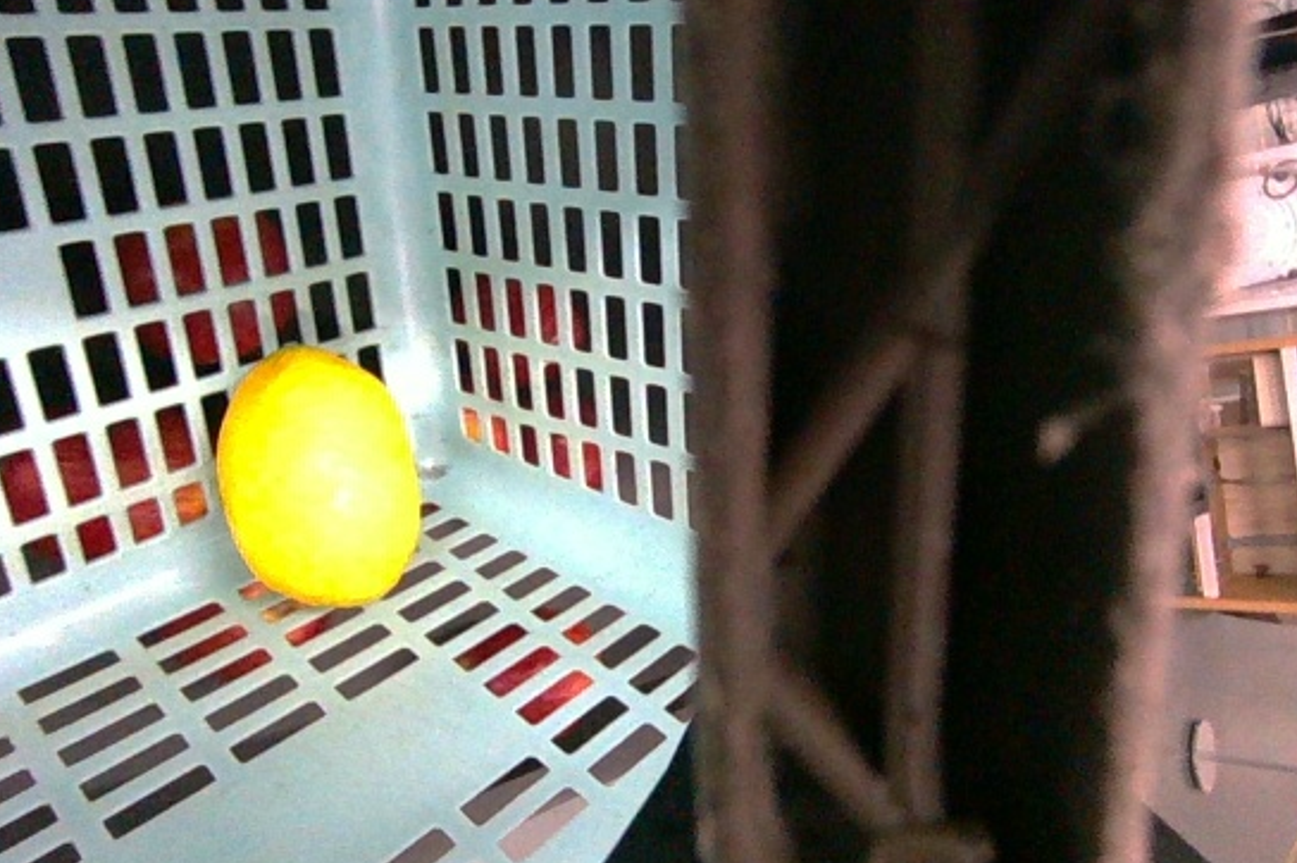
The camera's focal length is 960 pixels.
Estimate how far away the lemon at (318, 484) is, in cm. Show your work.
Physical size ~ 8.0 cm
Opposite edges: (314, 346), (323, 605)
Size in pixels = sqrt((323 - 314)**2 + (605 - 346)**2) = 259 px
Distance from the camera = focal length * physical size / size in pixels = 960 * 8.0 / 259 = 29.7 cm
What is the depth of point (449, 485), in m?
0.358
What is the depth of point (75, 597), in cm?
27.8
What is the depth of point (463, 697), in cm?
26.9
